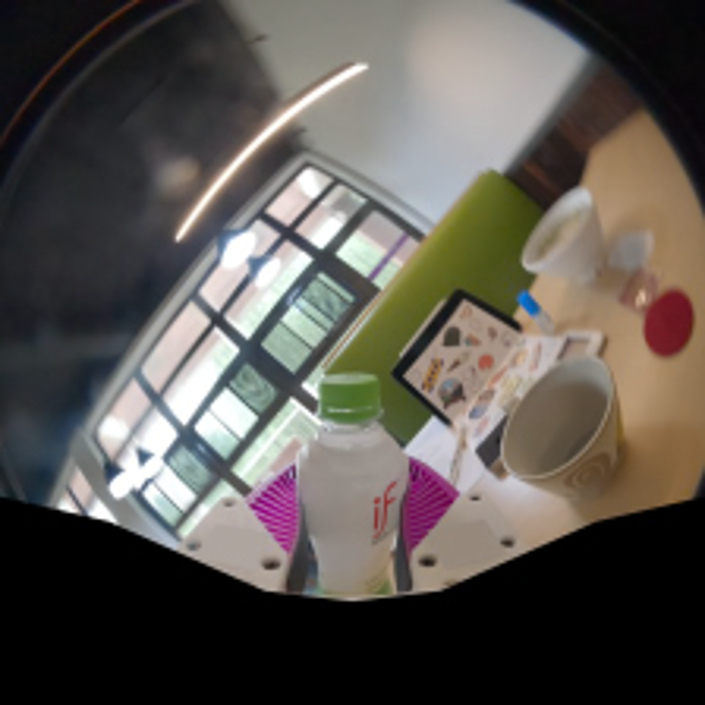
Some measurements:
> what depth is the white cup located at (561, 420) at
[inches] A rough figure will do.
7 in
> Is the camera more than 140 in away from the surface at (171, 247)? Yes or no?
No
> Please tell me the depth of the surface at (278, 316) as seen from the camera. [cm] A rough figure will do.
306 cm
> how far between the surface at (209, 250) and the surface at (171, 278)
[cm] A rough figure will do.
60 cm
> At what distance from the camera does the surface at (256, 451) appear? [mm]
2943 mm
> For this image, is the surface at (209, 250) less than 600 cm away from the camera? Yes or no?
Yes
